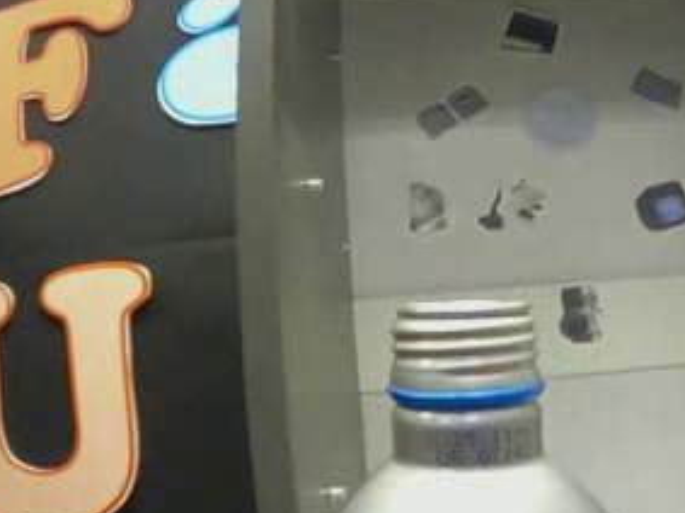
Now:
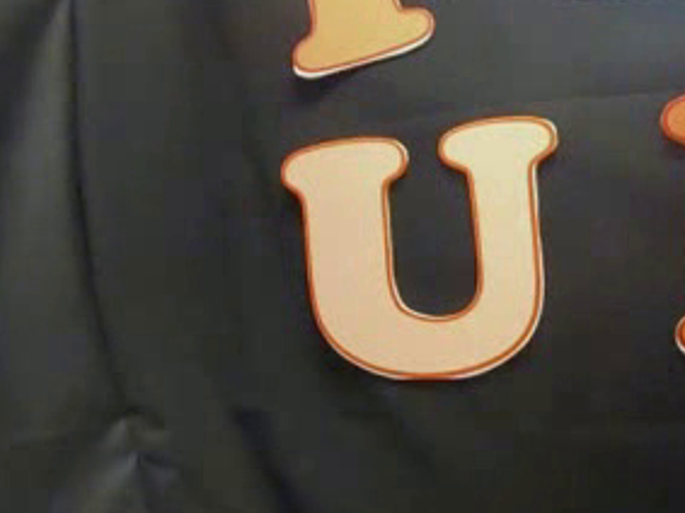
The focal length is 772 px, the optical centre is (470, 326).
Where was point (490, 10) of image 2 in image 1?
[109, 143]
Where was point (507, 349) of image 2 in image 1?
[106, 506]
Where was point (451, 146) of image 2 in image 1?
[51, 292]
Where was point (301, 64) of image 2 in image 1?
out of view
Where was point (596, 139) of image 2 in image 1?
[192, 286]
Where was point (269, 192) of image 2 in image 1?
out of view
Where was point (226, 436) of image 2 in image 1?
out of view
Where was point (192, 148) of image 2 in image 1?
out of view
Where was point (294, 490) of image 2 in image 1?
out of view
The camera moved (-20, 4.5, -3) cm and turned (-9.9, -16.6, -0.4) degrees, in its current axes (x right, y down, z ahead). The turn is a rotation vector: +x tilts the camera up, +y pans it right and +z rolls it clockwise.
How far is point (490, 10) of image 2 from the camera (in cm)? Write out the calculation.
In image 1: (109, 143)
Lens distortion: too large to triangulate
Depth ~ 84.7 cm
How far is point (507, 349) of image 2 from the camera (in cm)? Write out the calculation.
In image 1: (106, 506)
Lens distortion: too large to triangulate
Depth ~ 85.8 cm
